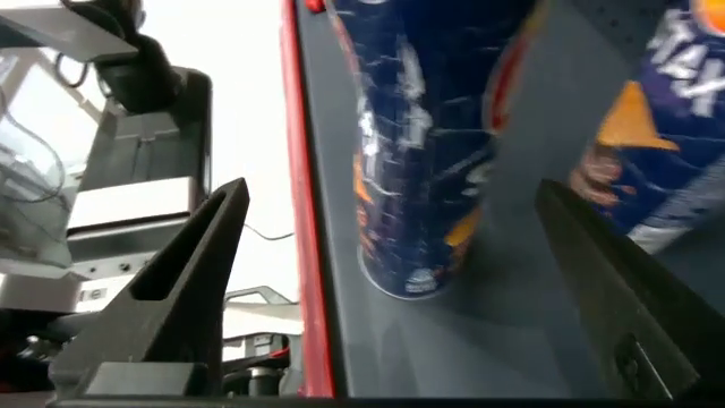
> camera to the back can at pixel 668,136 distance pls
Along the camera's viewing axis, the back can at pixel 668,136 is 149 mm out.
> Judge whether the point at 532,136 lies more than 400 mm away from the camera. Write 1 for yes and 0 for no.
0
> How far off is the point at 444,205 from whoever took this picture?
The point at 444,205 lies at roughly 150 mm from the camera.
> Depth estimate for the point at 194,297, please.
Looking through the camera, the point at 194,297 is about 90 mm away.
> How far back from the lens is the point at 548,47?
From where the picture was taken, the point at 548,47 is about 343 mm away.
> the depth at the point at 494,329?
The range from the camera to the point at 494,329 is 213 mm.
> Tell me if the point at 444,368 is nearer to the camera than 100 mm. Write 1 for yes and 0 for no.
0
